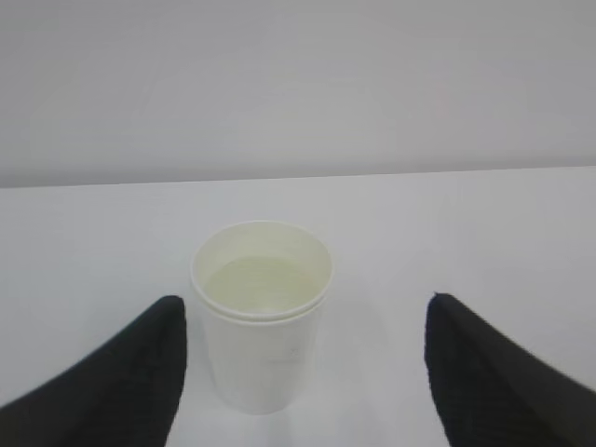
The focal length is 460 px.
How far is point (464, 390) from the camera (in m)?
0.09
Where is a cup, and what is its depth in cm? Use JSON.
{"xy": [262, 274], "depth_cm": 26.3}
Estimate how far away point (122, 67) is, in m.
0.41
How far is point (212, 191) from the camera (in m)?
0.45
